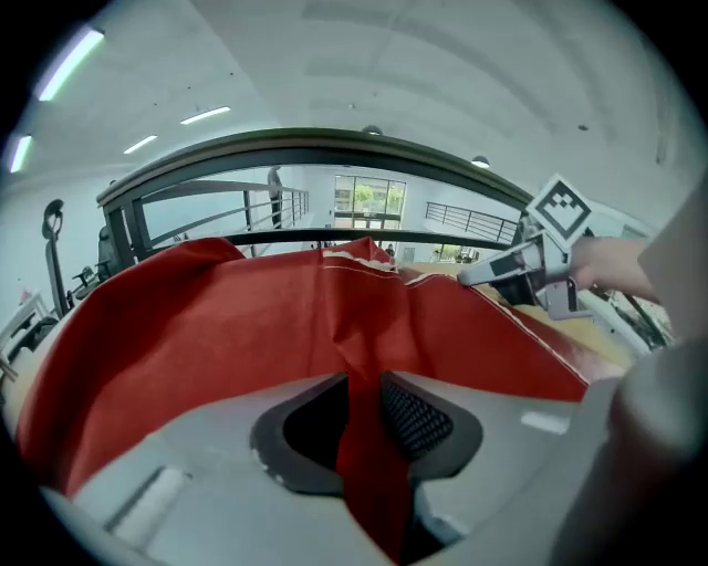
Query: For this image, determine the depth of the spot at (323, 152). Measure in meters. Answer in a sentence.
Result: The spot at (323, 152) lies at roughly 0.288 meters from the camera.
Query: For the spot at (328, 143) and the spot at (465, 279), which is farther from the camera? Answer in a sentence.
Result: Measured from the camera, the farther of the spot at (328, 143) and the spot at (465, 279) is the spot at (328, 143).
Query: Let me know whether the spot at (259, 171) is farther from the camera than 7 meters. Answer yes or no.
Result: no
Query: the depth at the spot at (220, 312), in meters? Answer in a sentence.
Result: The z-distance from the camera to the spot at (220, 312) is 0.165 meters.
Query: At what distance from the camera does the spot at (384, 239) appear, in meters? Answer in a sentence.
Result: The distance from the camera to the spot at (384, 239) is 0.452 meters.
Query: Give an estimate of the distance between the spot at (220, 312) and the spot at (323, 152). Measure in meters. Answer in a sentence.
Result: A string stretched from the spot at (220, 312) to the spot at (323, 152) would measure 0.351 meters.
